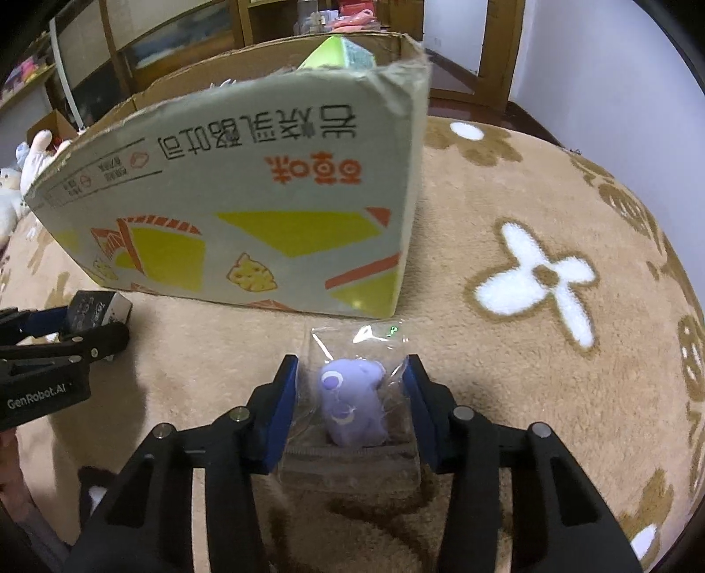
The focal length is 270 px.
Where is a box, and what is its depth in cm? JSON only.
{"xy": [270, 191], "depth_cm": 7.0}
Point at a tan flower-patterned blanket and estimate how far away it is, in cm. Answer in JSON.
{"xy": [547, 299], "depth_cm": 12.6}
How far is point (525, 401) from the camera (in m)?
0.102
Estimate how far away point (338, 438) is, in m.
0.098
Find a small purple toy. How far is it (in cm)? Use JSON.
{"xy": [353, 412], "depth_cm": 10.0}
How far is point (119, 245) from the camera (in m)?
0.100
